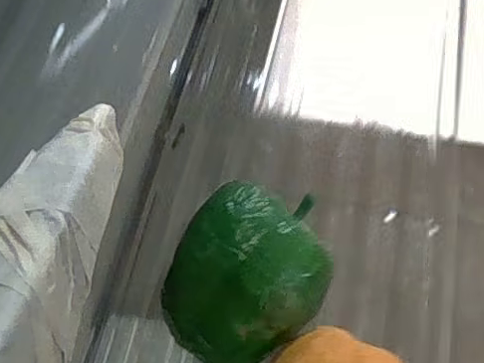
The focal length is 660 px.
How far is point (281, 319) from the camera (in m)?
0.32
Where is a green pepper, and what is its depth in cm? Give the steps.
Position in the image: (250, 271)
Endpoints: (179, 243), (317, 309)
Apparent size = sqrt((317 - 179)^2 + (309 - 243)^2) = 153 px
Physical size: about 8.0 cm
Depth = focal length * physical size / apparent size = 660 * 8.0 / 153 = 34.5 cm
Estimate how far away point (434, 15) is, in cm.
49.8
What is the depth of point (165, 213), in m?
0.41
